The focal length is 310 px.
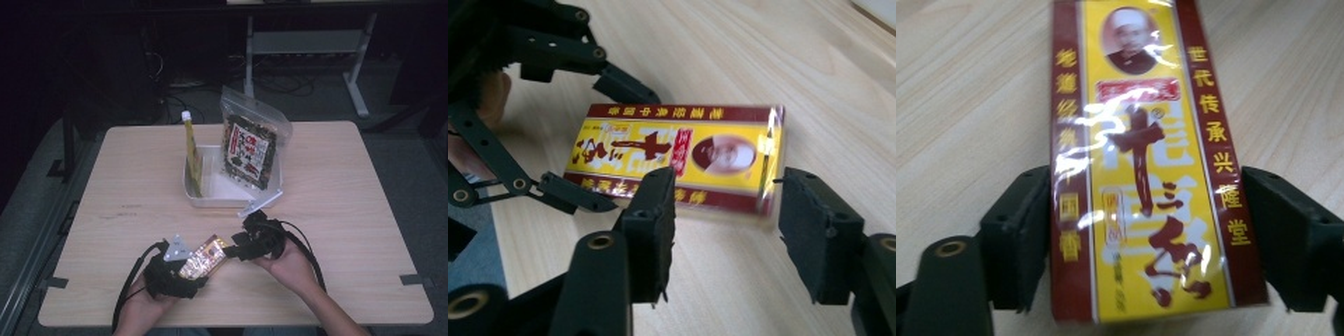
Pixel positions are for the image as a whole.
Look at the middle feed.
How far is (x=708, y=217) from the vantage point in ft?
0.544

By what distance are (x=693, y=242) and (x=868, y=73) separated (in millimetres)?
138

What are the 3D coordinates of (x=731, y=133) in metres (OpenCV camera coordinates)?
(0.031, -0.018, 0.154)

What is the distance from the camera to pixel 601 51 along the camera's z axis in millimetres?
176

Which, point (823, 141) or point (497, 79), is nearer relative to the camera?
point (823, 141)

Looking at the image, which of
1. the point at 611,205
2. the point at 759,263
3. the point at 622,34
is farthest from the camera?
the point at 622,34

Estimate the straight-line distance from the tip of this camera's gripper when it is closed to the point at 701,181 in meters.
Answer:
0.038

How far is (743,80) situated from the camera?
194 millimetres

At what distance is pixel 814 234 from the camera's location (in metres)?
0.076

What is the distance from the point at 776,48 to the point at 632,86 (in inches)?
3.85

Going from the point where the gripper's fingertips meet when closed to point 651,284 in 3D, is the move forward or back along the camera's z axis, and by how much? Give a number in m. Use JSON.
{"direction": "back", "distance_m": 0.035}

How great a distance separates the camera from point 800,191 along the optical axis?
0.085 metres

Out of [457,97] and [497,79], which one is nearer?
[457,97]

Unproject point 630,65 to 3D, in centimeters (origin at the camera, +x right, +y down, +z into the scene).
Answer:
(-3.1, -7.9, 23.8)

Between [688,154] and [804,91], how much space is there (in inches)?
3.23

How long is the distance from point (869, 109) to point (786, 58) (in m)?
0.062

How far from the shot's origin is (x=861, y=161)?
147mm

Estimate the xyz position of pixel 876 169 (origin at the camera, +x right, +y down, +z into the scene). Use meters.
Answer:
(0.103, 0.000, 0.143)

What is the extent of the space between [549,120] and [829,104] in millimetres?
201

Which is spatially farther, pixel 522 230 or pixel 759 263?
pixel 522 230

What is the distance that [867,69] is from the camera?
0.166 meters

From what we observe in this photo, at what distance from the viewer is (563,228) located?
198 millimetres

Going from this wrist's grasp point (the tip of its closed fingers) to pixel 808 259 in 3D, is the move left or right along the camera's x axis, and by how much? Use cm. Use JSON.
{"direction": "right", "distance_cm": 1.8}

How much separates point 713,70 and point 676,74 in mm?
27

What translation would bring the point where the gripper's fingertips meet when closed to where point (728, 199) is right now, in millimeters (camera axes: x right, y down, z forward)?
(8, 8, 29)

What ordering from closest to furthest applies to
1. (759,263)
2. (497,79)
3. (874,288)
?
(874,288)
(759,263)
(497,79)

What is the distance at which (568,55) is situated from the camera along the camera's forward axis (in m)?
0.167
